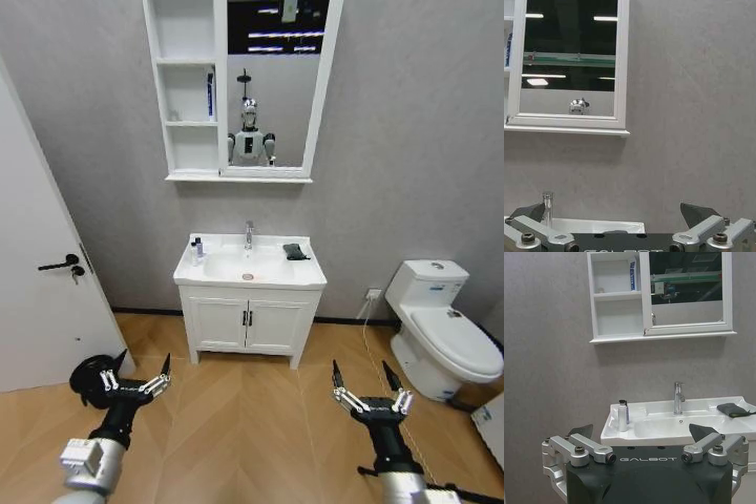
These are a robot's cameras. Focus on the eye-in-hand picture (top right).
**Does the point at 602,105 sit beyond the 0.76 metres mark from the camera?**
yes

